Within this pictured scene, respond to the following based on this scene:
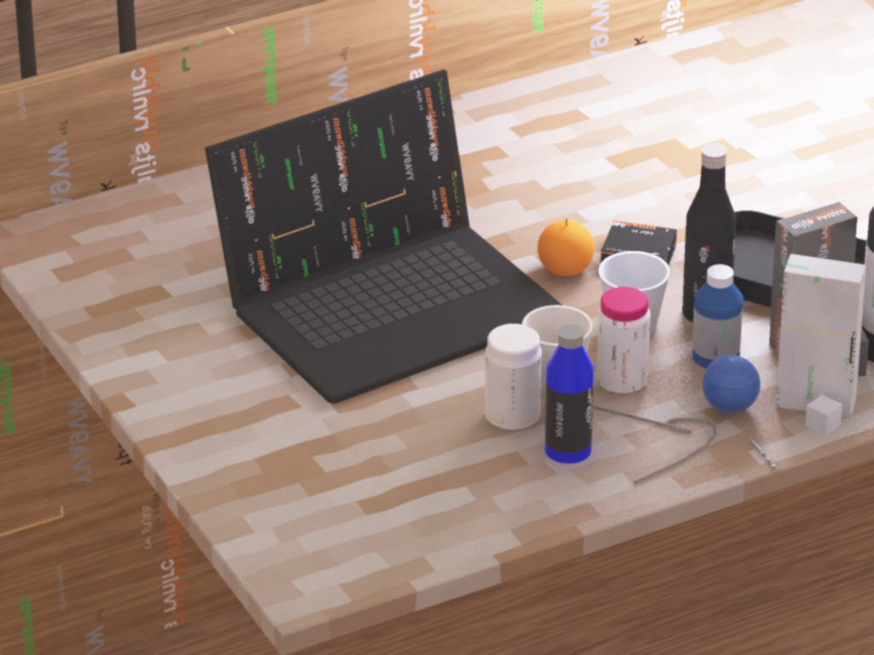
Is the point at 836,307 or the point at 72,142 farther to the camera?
the point at 72,142

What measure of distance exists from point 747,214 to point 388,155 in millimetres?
461

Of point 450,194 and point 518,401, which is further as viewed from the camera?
point 450,194

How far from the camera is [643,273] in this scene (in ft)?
14.260

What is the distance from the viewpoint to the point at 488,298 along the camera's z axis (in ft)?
14.342

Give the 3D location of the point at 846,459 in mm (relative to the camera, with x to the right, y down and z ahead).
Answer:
(472, 152, 4146)

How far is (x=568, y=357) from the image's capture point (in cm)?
404.4

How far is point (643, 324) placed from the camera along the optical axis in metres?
4.174

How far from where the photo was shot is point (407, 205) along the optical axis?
4.450 m

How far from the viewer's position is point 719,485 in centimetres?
408.0

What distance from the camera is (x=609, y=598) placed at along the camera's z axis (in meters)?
5.086

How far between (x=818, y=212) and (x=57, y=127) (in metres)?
0.976

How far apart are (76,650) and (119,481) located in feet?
0.907

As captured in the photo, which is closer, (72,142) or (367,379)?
(367,379)

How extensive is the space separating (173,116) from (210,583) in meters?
0.770

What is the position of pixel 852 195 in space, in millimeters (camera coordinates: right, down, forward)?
(530, -168, 4583)

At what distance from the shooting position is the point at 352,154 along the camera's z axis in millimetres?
4388
